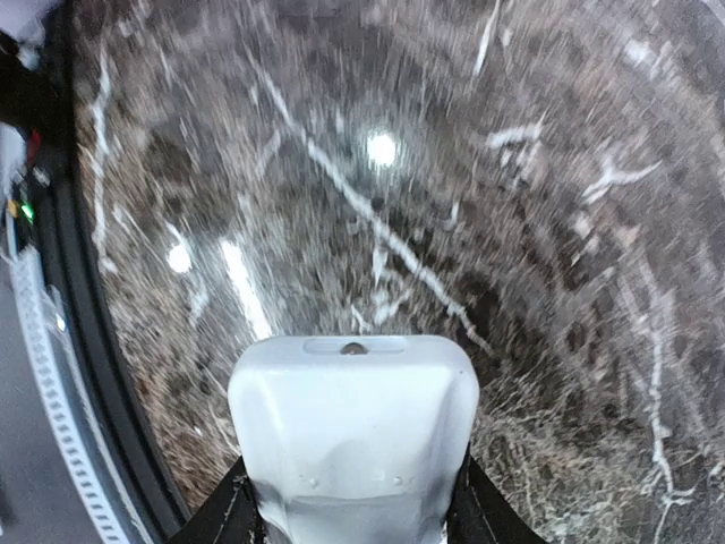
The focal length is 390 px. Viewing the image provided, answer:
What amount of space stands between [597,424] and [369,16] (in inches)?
12.77

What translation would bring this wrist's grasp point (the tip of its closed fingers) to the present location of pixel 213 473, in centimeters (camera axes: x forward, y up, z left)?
(14.4, -8.9, 9.8)

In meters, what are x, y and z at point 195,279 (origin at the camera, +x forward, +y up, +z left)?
(0.251, -0.004, 0.107)

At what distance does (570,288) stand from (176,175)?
0.279 meters

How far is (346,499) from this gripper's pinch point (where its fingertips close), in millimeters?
23

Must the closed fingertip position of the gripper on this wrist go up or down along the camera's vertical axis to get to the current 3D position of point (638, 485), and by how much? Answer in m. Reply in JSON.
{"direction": "down", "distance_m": 0.093}

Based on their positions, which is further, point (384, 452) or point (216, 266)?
point (216, 266)

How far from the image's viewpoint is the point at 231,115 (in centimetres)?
25.8

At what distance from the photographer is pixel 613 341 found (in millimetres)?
202

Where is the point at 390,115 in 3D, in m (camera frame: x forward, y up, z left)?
(0.238, 0.103, -0.025)

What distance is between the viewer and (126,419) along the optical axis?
252mm

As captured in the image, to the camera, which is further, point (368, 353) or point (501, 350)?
point (501, 350)

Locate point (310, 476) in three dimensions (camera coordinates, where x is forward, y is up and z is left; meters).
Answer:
(0.070, -0.041, 0.008)

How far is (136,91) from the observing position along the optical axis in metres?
0.279

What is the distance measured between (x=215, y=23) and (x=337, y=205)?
205mm

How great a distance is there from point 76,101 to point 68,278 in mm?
180

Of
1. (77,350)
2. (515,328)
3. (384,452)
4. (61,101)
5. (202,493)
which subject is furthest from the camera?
(61,101)

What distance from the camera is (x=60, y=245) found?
27.6cm

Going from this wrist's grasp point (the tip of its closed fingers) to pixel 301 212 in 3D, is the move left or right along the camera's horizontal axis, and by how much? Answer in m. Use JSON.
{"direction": "left", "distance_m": 0.032}

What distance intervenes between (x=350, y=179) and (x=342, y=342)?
0.178m

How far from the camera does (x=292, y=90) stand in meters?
0.251

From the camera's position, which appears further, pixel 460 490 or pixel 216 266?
pixel 216 266

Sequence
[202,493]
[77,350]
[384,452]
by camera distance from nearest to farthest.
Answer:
[384,452]
[202,493]
[77,350]

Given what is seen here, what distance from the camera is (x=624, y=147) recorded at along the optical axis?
209 millimetres

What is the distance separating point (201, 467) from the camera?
23.9 centimetres

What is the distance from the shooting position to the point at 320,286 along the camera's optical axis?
236mm

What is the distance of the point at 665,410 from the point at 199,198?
35.4 centimetres
